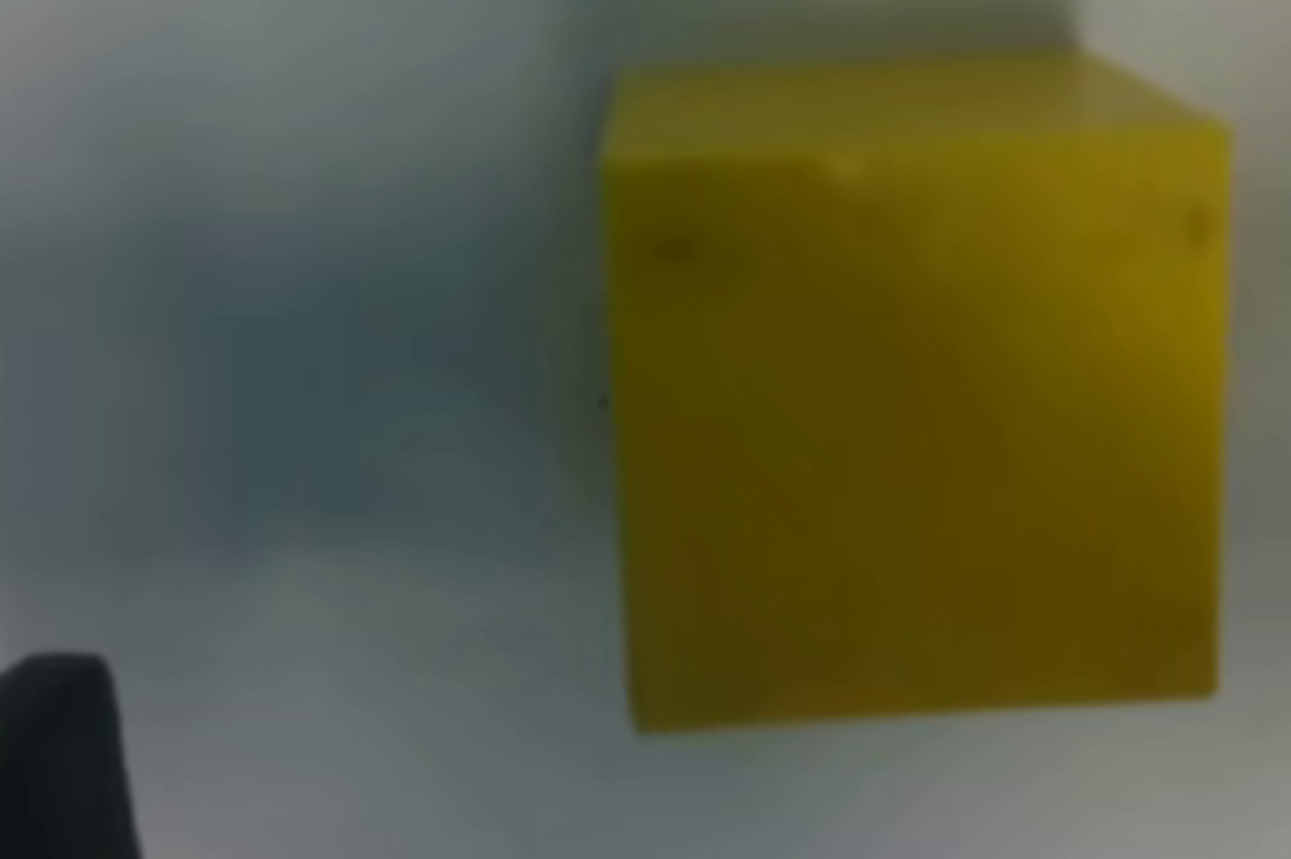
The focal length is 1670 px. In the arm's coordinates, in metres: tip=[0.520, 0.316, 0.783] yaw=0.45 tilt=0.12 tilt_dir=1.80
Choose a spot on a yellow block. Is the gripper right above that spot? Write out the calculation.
Yellow block: at (907, 386)
Spot straight below the gripper: (776, 710)
Gap right in the picture ~ 0.008 m
Gap up in the picture ~ 0.026 m
Picture right, in the arm's axes = (cos(yaw), sin(yaw)) = (cos(0.45), sin(0.45)) = (0.900, 0.435)
Picture up, in the arm's axes = (-sin(yaw), cos(yaw)) = (-0.435, 0.900)
Move = gap right * picture right + gap up * picture up = 0.008 * (0.900, 0.435) + 0.026 * (-0.435, 0.900) = (-0.004, 0.027) m
Goal = tip + move = (0.520, 0.316) + (-0.004, 0.027) = (0.516, 0.343) m
Distance to move = sqrt((-0.004)**2 + 0.027**2) = 0.027 m
Lined up (within 0.02 m)? 0.027 >= 0.02, so no
